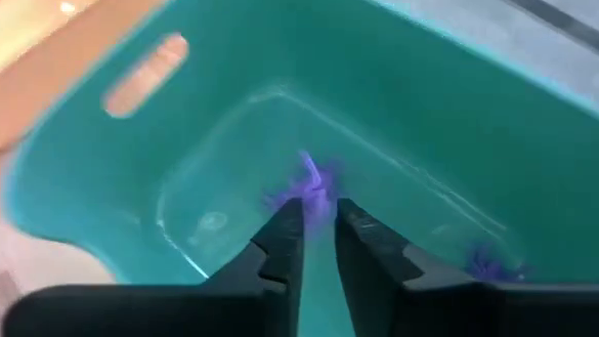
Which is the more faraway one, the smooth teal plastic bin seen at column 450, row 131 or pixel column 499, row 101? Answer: The smooth teal plastic bin seen at column 450, row 131, by depth.
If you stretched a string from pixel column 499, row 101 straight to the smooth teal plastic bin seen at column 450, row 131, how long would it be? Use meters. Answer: It's about 0.029 m.
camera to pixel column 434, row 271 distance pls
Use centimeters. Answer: I'd say 6.4 cm.
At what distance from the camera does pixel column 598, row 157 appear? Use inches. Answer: Maybe 4.3 in.
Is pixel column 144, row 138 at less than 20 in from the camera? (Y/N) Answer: Y.
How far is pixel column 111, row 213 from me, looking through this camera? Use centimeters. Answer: About 15.3 cm.
